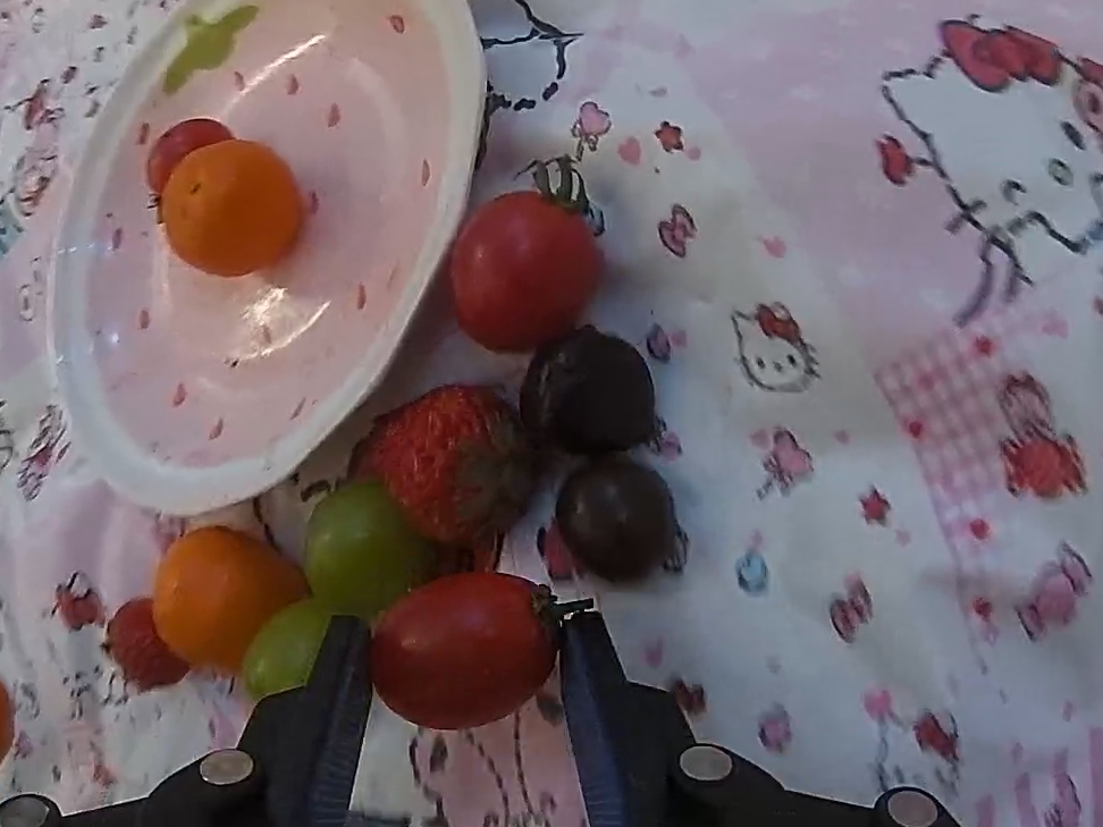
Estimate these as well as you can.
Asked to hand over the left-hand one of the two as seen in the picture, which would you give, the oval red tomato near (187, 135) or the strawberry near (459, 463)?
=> the oval red tomato
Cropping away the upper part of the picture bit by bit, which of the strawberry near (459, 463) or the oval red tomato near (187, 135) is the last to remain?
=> the strawberry
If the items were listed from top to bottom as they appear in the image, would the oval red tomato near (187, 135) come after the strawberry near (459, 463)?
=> no
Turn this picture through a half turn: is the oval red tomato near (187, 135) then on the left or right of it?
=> right
